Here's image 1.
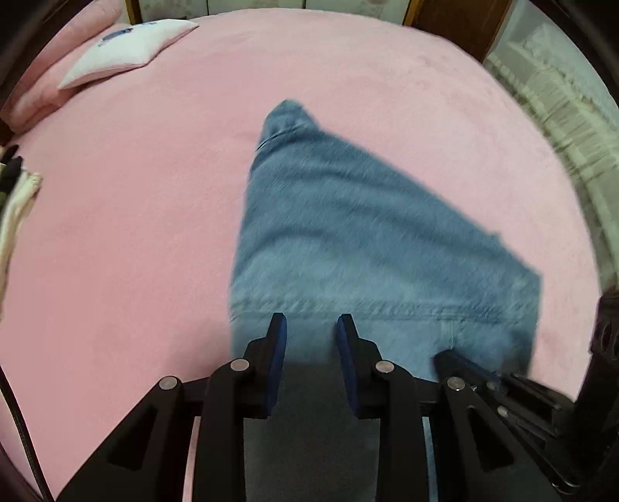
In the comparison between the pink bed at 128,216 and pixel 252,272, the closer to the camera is pixel 252,272.
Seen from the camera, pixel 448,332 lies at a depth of 15.3 cm.
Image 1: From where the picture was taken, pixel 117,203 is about 18.5 cm away.
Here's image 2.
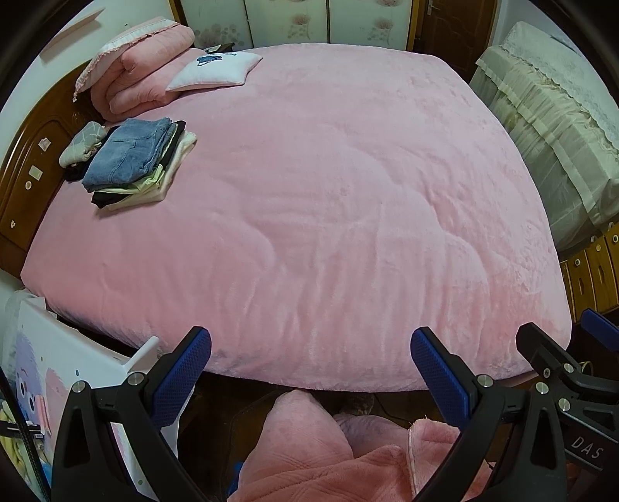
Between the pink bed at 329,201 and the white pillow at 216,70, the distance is 95.9 cm.
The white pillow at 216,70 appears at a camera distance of 79.6 cm.
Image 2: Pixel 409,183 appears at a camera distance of 52.1 cm.
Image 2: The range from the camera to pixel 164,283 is 45.3 cm.
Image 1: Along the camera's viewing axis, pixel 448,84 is 34.6 cm out.
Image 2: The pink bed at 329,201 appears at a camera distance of 50.7 cm.
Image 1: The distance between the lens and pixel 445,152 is 24.0 cm.
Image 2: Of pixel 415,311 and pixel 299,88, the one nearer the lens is pixel 415,311.
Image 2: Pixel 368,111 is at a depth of 66.6 cm.
